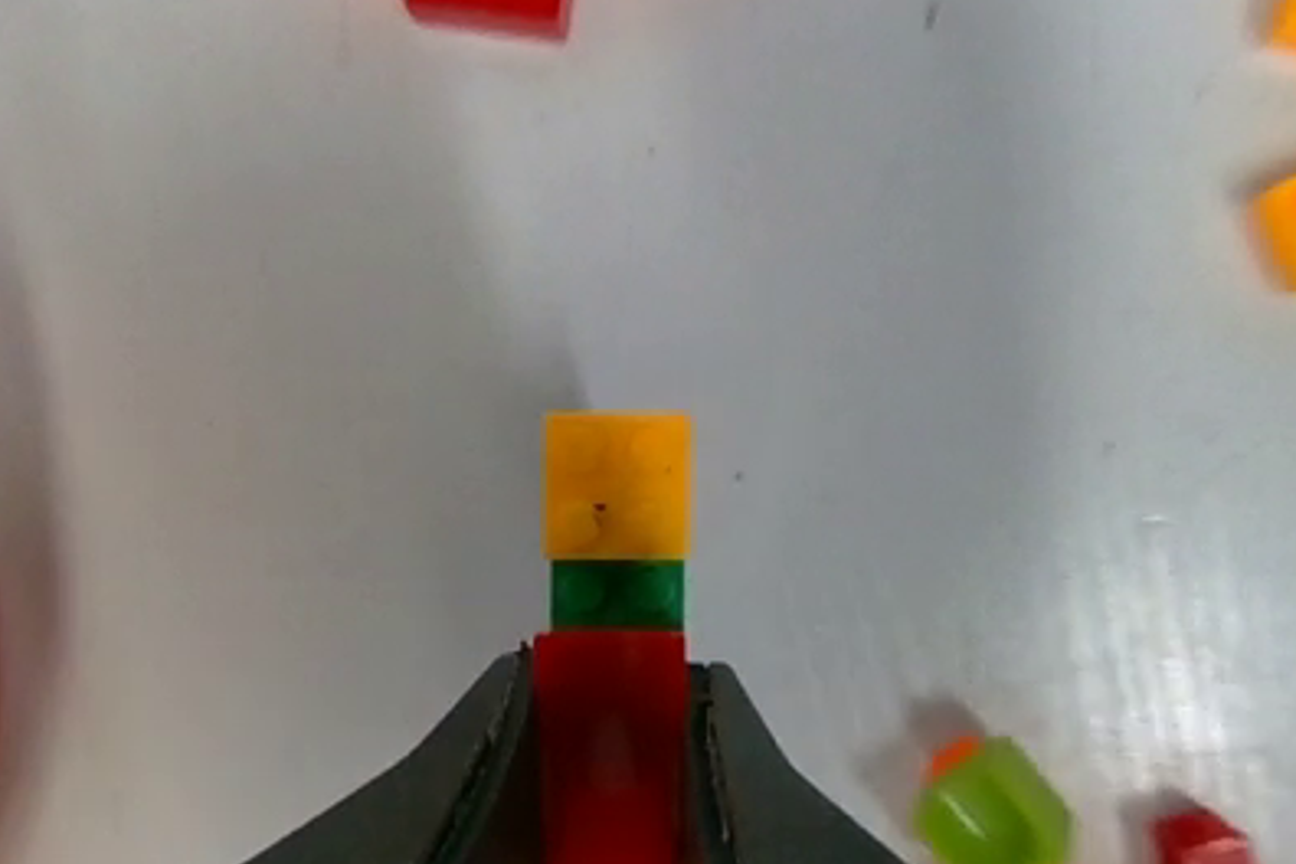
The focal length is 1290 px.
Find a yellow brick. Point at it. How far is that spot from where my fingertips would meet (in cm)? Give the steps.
Where the fingertips would meet: pixel (615, 688), depth ~ 14.9 cm
Yellow brick: pixel (616, 463), depth ~ 13.8 cm
Forward = object depth - fingertip depth = 13.8 - 14.9 = -1.1 cm
Right of the fingertips ~ 0.1 cm
Down from the fingertips ~ -2.5 cm
Distance = sqrt(forward**2 + right**2 + down**2) = sqrt((-1.1)**2 + 0.1**2 + (-2.5)**2) = 2.7 cm
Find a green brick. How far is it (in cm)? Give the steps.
Pixel: (600, 594)
Edges: (551, 595), (682, 595)
Size in pixels = 682 - 551 = 131 px
Physical size ~ 1.4 cm
Distance = focal length * physical size / size in pixels = 1290 * 1.4 / 131 = 13.8 cm
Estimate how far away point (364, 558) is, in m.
0.201
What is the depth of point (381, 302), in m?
0.199
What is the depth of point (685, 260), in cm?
19.6
